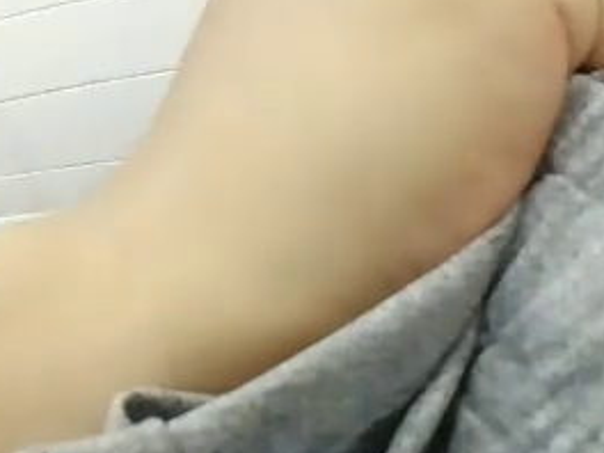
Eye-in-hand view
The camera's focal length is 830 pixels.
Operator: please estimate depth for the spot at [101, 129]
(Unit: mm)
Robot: 1819 mm or so.
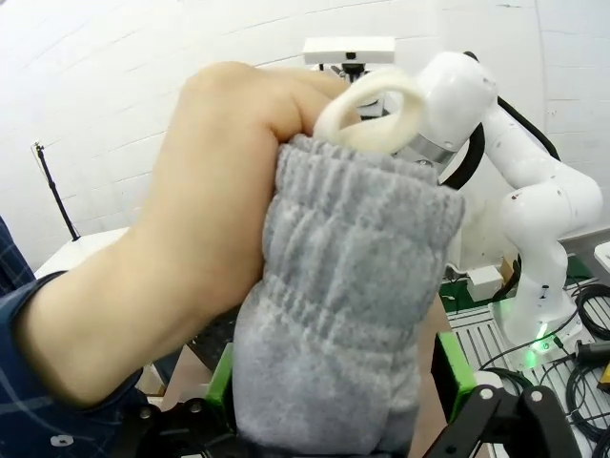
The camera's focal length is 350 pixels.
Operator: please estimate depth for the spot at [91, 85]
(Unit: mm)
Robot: 1526 mm or so.
